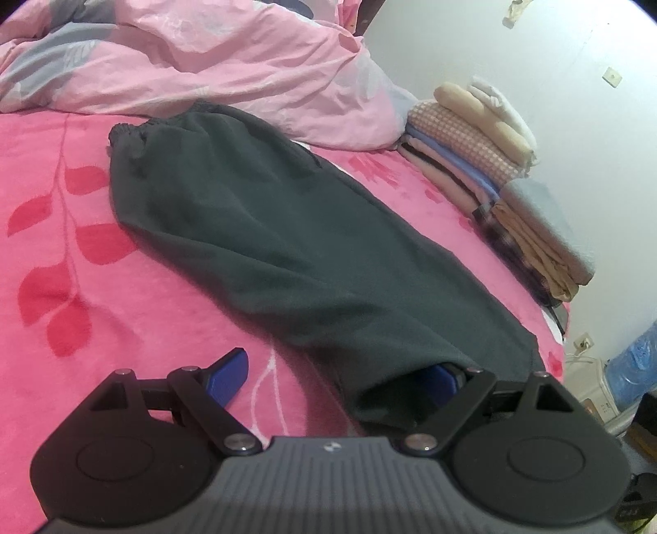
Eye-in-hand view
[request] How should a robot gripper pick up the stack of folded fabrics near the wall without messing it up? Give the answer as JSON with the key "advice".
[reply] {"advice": "Lift one folded piece at a time from the top, gripping through all its layers and moving slowly so it stays folded and the rest of the pile does not topple."}
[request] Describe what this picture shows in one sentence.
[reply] A dark gripper reaches over a bed with pink leaf-patterned bedding, where a dark grey-green garment is laid out near a stack of folded fabrics and a rumpled pink cover.
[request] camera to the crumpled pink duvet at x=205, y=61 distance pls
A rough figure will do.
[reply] ~322 millimeters
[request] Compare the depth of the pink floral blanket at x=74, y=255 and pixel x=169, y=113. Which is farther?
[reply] pixel x=169, y=113
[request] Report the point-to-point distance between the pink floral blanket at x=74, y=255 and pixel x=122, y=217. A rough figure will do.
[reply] ~49 millimeters
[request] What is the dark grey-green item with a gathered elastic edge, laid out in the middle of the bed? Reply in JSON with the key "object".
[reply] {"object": "pair of trousers"}
